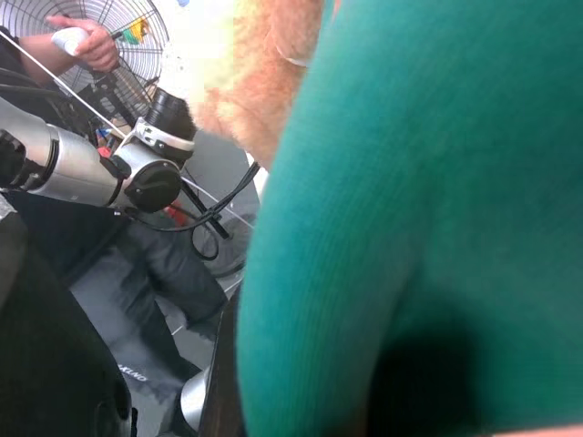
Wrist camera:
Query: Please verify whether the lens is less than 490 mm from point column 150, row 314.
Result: no
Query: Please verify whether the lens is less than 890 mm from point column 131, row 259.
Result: yes
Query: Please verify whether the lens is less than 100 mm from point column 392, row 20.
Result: yes
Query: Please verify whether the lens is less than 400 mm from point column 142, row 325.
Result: no
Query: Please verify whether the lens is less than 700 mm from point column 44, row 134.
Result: yes
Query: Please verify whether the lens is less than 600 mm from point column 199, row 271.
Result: no
